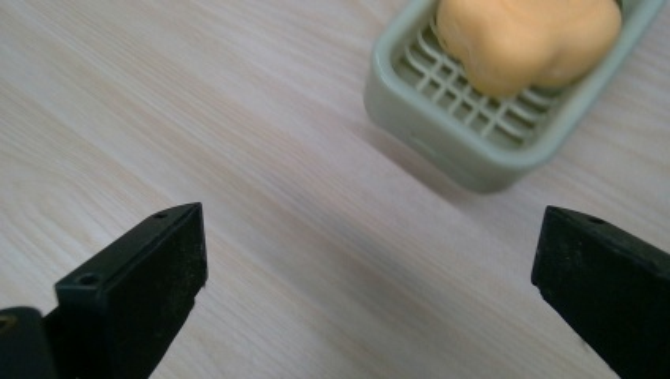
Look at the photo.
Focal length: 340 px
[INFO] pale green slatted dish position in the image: (441, 119)
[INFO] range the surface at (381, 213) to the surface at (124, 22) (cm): 17
